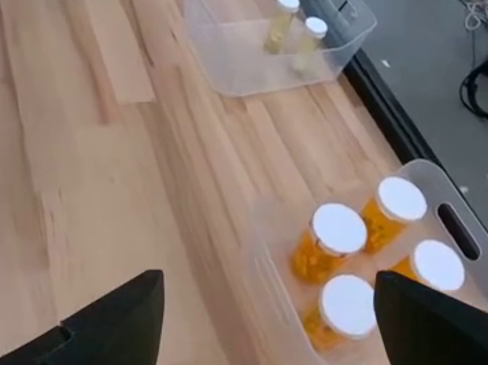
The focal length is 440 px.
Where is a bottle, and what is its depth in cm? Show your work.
Pixel: (314, 24)
Edge pixels: (302, 72), (318, 19)
Size in pixels = √((318 − 302)² + (72 − 19)²) = 55 px
Real size ≈ 6.1 cm
Distance = focal length × real size ÷ size in pixels = 440 × 6.1 ÷ 55 = 48.8 cm
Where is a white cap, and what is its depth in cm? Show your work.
Pixel: (348, 312)
Edge pixels: (344, 274), (350, 337)
Size in pixels = √((350 − 344)² + (337 − 274)²) = 63 px
Real size ≈ 4.5 cm
Distance = focal length × real size ÷ size in pixels = 440 × 4.5 ÷ 63 = 31.4 cm
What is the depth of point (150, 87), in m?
0.474
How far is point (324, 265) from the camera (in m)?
0.358
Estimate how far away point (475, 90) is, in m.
2.119
